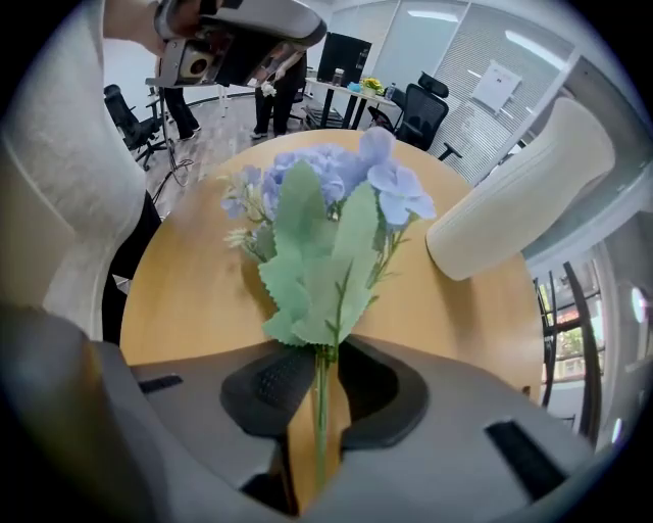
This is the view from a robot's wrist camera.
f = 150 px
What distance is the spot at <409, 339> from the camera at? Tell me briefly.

The spot at <409, 339> lies at roughly 0.127 m from the camera.

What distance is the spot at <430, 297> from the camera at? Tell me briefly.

The spot at <430, 297> lies at roughly 0.153 m from the camera.

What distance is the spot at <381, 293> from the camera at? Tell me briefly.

The spot at <381, 293> lies at roughly 0.144 m from the camera.

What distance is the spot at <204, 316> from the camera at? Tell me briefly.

The spot at <204, 316> lies at roughly 0.101 m from the camera.

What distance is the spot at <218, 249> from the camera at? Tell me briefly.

The spot at <218, 249> lies at roughly 0.127 m from the camera.

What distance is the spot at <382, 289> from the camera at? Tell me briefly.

The spot at <382, 289> lies at roughly 0.146 m from the camera.

